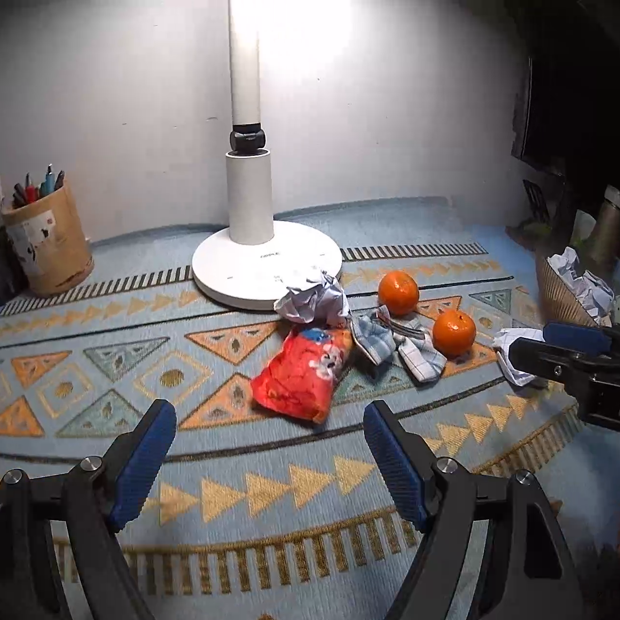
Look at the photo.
**After rotating the image 360 degrees, is the orange at <398, 290> on the right or left of the white lamp?**
Right.

**To place a cup beside the orange at <398, 290> on the side away from the white lamp, should it go right or left of the orange at <398, 290> in the image?**
Right.

